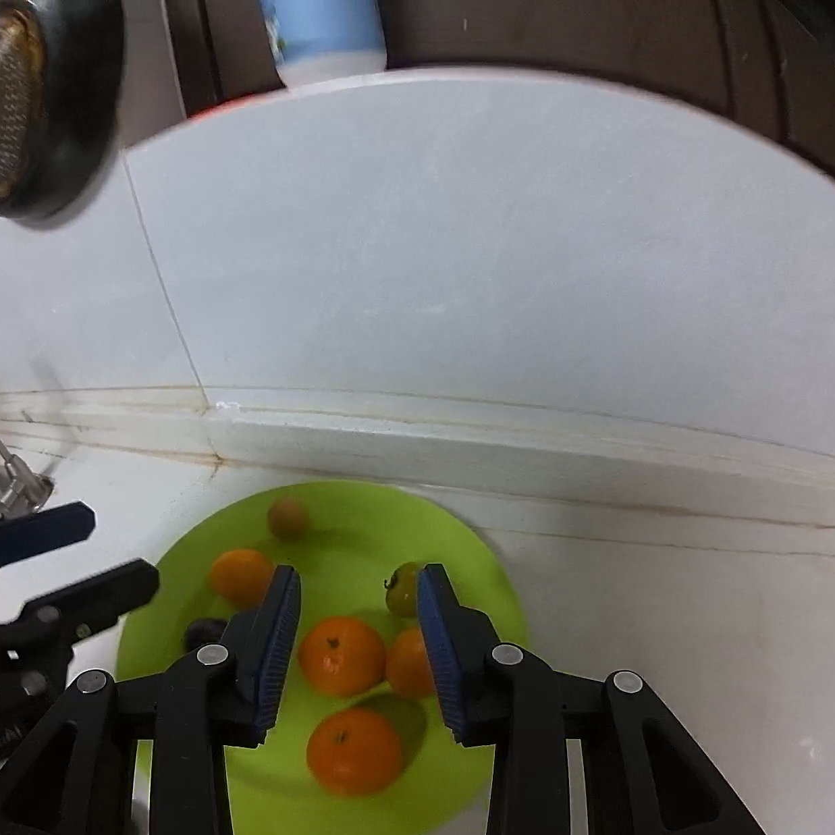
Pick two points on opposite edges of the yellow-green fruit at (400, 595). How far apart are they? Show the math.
True span ≈ 2.7 cm
Endpoints: (399, 616), (404, 563)
Span in pixels = √((404 − 399)² + (616 − 563)²) = 53 px
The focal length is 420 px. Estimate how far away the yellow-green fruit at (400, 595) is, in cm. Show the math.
Depth = focal length × true span / span in pixels = 420 × 2.7 / 53 = 21.4 cm
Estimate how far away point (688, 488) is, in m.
0.210
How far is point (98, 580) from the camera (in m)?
0.111
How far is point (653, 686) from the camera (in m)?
0.154
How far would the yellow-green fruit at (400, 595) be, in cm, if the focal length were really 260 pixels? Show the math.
Depth = focal length × true span / span in pixels = 260 × 2.7 / 53 = 13.2 cm
